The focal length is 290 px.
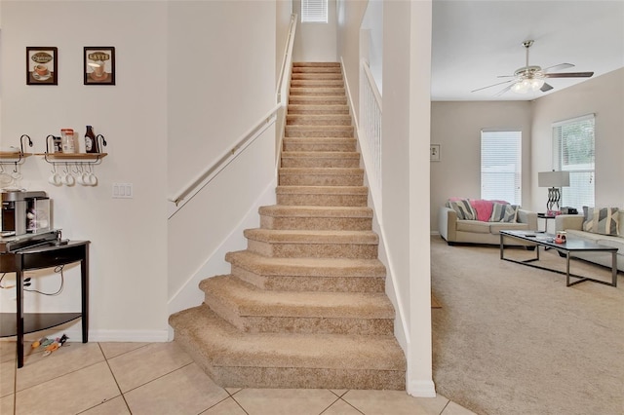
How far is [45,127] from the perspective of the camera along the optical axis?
2121mm

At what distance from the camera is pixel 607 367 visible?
70.9 inches

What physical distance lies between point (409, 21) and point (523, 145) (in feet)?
20.0

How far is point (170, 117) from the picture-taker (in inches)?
84.8

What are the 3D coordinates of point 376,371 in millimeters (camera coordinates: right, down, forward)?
(358, 907, 1587)

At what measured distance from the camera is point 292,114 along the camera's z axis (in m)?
4.01

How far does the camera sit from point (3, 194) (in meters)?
1.82

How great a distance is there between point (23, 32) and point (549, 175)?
22.3 feet

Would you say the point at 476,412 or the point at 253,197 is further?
the point at 253,197

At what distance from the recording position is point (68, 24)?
2107mm

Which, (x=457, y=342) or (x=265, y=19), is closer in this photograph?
(x=457, y=342)

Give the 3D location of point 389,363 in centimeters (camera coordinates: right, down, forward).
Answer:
(42, 86, 157)

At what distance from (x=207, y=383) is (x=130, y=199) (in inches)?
55.5

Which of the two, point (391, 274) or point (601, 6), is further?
point (601, 6)

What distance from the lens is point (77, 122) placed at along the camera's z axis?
213cm

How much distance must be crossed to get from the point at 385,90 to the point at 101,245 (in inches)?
93.9

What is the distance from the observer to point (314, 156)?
3.26 metres

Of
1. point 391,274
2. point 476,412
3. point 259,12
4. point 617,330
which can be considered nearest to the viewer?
point 476,412

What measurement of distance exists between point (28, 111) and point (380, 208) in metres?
2.73

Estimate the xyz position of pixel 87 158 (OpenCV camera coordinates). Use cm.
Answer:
(-164, -36, 210)

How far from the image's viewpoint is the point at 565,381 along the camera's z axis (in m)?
1.67

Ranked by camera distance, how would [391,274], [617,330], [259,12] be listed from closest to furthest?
[391,274] < [617,330] < [259,12]

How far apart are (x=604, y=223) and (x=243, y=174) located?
16.1ft
